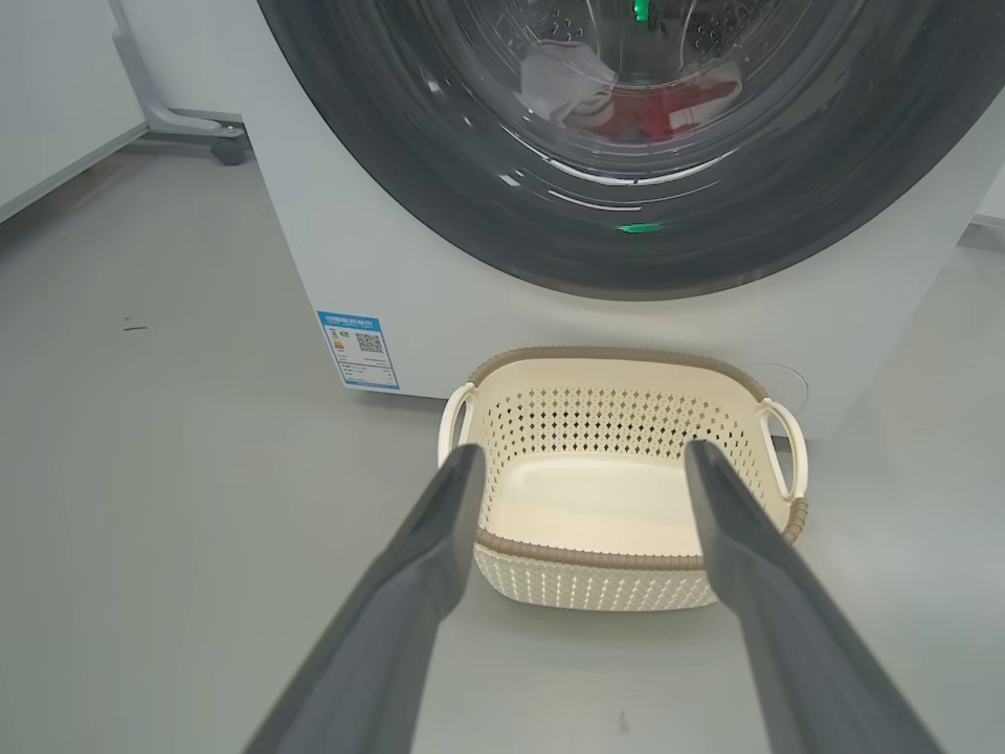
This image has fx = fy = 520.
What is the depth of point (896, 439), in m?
0.61
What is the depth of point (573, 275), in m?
0.39
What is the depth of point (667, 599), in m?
0.35
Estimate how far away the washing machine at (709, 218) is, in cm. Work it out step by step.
Actual size ≈ 53.9 cm
Endpoints: (278, 218), (970, 218)
Apparent size = 970 - 278 = 692 px
Depth = focal length · actual size / apparent size = 520 · 53.9 / 692 = 40.5 cm
